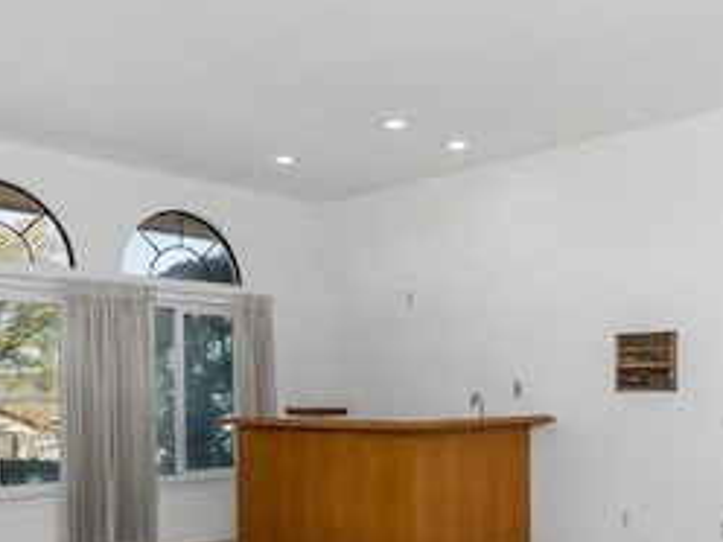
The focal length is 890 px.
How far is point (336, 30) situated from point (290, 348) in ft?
13.9

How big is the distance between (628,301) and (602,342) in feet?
1.20

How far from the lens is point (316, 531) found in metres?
6.55

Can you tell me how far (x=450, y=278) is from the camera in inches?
302

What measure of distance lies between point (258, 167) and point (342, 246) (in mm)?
1491

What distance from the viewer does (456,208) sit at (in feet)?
25.2

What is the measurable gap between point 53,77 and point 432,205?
345 centimetres

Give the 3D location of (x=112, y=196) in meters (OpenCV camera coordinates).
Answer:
(-2.00, -0.57, 7.48)

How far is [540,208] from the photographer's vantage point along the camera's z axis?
7.05m

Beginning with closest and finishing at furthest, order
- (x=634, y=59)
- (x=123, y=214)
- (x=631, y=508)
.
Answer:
(x=634, y=59), (x=631, y=508), (x=123, y=214)

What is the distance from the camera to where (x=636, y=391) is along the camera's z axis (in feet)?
20.4

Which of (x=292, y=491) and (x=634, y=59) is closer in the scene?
(x=634, y=59)

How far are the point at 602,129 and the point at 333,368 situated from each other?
359 cm

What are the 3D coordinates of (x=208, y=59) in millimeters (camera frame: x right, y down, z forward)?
(-829, -1140, 5151)

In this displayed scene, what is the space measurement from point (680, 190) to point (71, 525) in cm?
510

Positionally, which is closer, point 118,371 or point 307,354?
point 118,371

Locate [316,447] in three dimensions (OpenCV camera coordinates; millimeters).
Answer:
(-330, 1346, 6606)

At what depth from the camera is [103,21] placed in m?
4.68

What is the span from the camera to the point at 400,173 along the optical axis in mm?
7747

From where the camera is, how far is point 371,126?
252 inches

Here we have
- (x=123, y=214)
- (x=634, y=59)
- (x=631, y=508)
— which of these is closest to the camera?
(x=634, y=59)

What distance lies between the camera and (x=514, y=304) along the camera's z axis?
7.15 m

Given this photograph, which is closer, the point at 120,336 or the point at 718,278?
the point at 718,278
